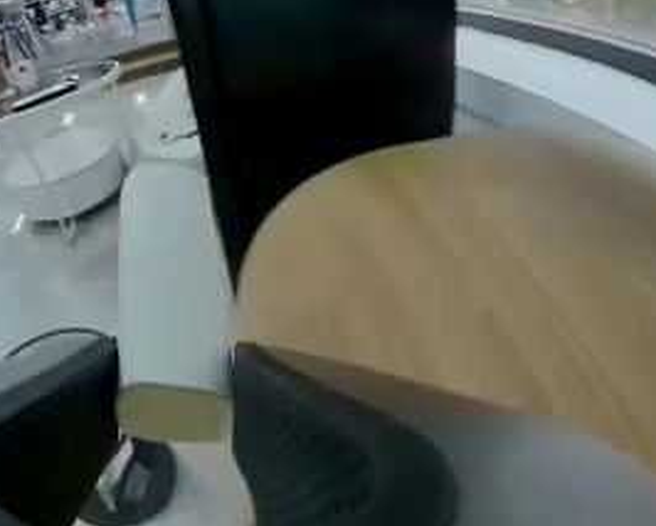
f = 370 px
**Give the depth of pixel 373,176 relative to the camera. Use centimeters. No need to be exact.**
Its depth is about 38 centimeters.

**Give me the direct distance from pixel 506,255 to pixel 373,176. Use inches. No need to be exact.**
It comes to 6 inches.

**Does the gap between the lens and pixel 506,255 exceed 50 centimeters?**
Nope

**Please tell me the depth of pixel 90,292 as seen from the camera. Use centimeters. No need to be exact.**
Roughly 83 centimeters.

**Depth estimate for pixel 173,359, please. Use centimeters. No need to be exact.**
Estimated at 10 centimeters.

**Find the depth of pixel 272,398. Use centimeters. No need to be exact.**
Around 9 centimeters.

